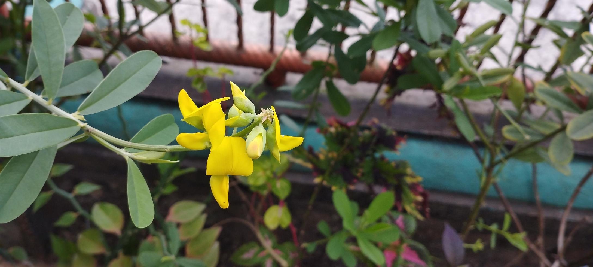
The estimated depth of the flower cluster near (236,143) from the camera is 7 in.
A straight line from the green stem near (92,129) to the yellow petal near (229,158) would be 3 in long.
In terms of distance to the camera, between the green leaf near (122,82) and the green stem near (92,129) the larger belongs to the green leaf.
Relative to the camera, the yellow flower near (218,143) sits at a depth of 7 in.
